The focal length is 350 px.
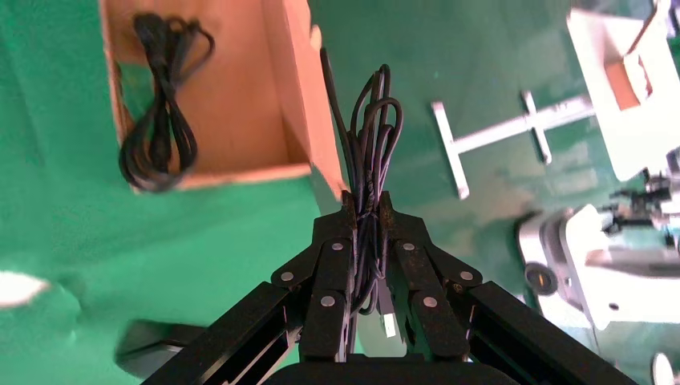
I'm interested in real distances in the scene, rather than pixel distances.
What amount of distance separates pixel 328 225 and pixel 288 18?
35.8cm

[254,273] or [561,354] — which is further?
[254,273]

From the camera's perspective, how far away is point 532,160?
1.804 meters

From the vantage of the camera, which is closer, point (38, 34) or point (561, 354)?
point (561, 354)

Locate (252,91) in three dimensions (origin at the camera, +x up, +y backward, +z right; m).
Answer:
(0.129, -0.427, -0.110)

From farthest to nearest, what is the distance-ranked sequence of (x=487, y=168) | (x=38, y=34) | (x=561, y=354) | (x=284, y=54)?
(x=487, y=168), (x=284, y=54), (x=38, y=34), (x=561, y=354)

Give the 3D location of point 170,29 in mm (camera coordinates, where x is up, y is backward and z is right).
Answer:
(174, -362, -179)

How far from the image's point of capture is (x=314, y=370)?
6.7 cm

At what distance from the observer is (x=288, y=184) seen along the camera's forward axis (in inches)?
17.12

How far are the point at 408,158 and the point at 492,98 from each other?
644 mm

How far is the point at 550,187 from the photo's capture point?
1.848 m

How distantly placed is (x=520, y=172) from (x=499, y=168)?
0.145 meters

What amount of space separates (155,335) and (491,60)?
6.208 feet

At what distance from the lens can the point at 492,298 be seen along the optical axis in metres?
0.092

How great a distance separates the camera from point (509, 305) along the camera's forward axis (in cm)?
9.0

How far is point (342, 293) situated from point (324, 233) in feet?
0.108

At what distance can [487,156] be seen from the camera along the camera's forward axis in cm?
165.0

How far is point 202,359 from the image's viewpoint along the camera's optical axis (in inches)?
2.92

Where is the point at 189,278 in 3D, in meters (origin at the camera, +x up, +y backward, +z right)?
(-0.085, -0.358, -0.157)

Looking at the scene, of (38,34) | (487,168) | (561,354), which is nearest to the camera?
(561,354)

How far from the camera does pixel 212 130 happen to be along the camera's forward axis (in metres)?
0.393

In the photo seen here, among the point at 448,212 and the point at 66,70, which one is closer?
the point at 66,70

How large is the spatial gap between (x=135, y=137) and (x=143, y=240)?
0.101m
